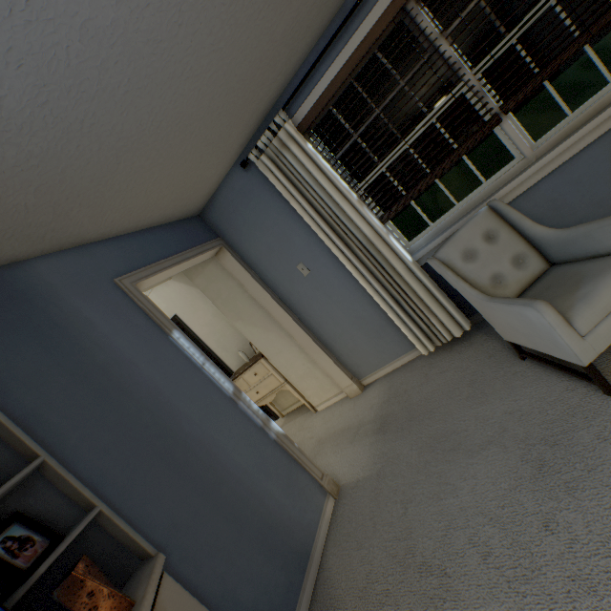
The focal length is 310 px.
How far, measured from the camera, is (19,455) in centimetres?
128

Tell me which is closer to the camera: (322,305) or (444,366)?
(444,366)

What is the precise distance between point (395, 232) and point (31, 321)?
8.39 feet

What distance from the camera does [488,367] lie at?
2141 mm

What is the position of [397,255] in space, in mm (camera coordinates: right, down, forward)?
(765, -416, 2535)

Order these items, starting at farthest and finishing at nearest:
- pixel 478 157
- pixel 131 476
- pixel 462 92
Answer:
pixel 478 157 > pixel 462 92 > pixel 131 476

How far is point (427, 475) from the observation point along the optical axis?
181cm

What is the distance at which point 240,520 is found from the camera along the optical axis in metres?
1.72

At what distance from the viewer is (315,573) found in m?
1.84

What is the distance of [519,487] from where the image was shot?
1385mm

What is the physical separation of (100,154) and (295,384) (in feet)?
9.39

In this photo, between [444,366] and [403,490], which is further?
[444,366]

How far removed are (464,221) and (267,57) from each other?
69.6 inches

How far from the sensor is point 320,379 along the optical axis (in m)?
3.50

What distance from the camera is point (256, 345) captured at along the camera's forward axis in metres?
3.59

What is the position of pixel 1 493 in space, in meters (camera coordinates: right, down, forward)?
(-1.09, 0.67, 1.09)

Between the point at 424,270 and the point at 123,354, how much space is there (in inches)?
91.9

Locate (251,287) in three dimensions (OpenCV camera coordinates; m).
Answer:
(-0.56, -0.18, 3.15)

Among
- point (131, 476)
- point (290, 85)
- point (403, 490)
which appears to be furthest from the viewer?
point (290, 85)

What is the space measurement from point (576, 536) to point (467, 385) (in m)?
1.09

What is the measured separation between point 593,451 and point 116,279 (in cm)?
270

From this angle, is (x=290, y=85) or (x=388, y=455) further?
(x=290, y=85)

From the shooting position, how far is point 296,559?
5.92 ft
